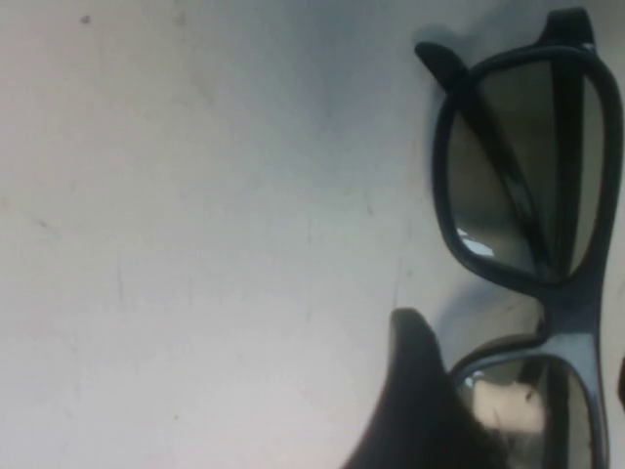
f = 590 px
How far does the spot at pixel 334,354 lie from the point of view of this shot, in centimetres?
18.0 centimetres.
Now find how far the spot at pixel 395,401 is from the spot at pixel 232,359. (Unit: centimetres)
10.2 centimetres.
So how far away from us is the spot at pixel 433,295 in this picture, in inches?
7.0 inches.
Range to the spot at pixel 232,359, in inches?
7.0 inches.
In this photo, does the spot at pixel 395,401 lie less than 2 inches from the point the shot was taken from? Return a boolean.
False
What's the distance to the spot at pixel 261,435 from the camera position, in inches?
7.3 inches.
